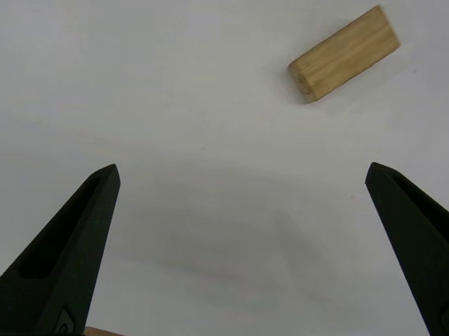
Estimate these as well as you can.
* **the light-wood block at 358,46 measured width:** 1 in
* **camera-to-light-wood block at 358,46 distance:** 8 in
